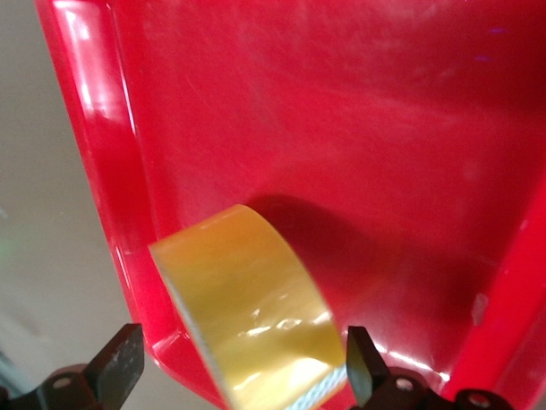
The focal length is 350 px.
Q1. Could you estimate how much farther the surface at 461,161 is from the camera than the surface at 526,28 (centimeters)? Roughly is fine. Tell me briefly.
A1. The surface at 461,161 sits deeper in the scene than the surface at 526,28, by 3 cm.

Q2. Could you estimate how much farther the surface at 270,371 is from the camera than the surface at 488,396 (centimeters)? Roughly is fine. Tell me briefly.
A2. The surface at 270,371 sits deeper in the scene than the surface at 488,396, by 4 cm.

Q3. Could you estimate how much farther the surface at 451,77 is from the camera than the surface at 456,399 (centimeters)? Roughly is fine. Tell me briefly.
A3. The surface at 451,77 sits deeper in the scene than the surface at 456,399, by 3 cm.

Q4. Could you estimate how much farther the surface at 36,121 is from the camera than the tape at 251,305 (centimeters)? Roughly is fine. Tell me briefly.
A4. The surface at 36,121 sits deeper in the scene than the tape at 251,305, by 14 cm.

